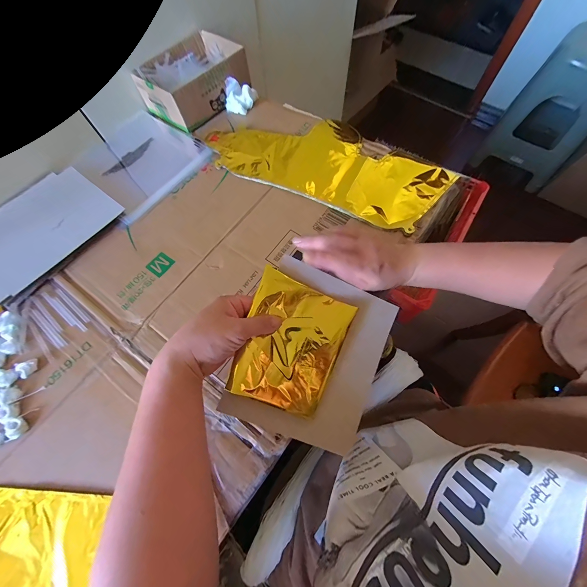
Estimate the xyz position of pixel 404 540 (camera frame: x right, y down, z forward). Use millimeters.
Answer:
(82, 181, 190)

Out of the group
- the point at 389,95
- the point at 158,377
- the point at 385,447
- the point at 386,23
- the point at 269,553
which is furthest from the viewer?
the point at 389,95

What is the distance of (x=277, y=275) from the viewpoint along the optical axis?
0.307m

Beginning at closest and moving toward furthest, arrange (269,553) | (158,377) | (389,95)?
(158,377) → (269,553) → (389,95)

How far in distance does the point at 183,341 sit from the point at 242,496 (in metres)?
0.189

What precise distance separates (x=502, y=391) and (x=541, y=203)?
1.379m

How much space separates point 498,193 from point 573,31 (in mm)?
701

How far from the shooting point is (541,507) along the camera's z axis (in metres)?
0.163

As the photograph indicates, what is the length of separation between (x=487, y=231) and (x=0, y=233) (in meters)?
2.195

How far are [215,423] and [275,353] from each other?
0.115 meters

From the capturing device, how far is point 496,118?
1.584 m

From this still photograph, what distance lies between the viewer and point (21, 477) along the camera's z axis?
0.292 m

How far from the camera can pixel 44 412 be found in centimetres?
32.1

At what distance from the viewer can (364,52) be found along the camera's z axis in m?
1.300

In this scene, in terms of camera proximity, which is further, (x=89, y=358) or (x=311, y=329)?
(x=89, y=358)

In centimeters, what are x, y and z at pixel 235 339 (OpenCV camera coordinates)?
(-5.8, 4.6, 25.9)

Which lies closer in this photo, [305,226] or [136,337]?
[136,337]

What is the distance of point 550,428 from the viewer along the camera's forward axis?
21.6 centimetres

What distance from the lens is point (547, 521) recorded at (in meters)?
0.158

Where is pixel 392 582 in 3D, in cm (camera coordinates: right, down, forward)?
(6.3, 18.4, 16.5)

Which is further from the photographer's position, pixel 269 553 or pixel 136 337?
pixel 269 553

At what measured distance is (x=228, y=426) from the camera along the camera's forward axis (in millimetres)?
312

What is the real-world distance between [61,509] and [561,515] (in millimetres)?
439
